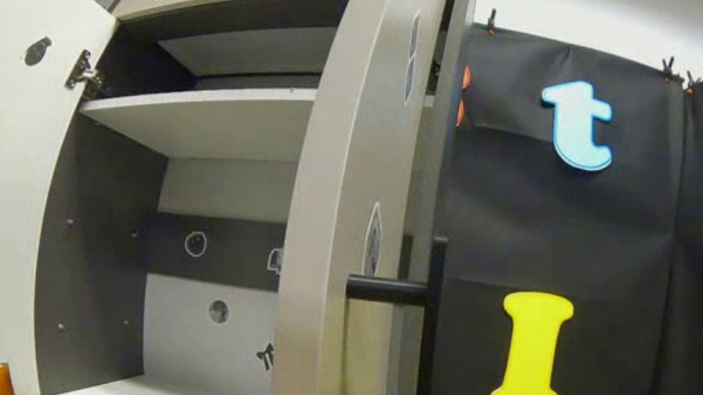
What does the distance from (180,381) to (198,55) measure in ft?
1.97

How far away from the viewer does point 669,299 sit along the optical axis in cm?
75.8

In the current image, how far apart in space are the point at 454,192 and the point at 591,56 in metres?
0.56

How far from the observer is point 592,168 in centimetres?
87.6

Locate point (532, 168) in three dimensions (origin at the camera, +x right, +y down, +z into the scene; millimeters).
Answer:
(392, -81, 905)

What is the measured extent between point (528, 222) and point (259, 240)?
564mm

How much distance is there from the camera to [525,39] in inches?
39.46

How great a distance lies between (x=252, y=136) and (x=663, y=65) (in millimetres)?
1069

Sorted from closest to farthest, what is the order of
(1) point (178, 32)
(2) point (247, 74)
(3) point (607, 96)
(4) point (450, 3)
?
1. (4) point (450, 3)
2. (1) point (178, 32)
3. (2) point (247, 74)
4. (3) point (607, 96)

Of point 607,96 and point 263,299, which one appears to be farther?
point 607,96

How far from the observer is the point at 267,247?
2.093 feet

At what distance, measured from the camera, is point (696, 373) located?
617 millimetres

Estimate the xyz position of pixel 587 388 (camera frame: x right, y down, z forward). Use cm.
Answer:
(49.2, 47.0, 75.9)

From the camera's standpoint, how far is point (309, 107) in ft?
1.50

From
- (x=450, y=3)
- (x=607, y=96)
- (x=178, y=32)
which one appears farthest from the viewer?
(x=607, y=96)

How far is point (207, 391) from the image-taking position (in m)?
0.61

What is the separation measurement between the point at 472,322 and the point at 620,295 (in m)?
0.34

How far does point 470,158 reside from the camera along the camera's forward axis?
3.051 ft

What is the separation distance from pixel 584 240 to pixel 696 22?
1.04m

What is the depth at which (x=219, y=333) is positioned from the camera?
2.055 feet

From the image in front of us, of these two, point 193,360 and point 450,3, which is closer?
point 450,3

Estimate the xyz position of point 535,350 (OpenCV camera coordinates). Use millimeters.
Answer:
(374, 363, 801)

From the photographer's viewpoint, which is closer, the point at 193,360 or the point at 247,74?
the point at 193,360
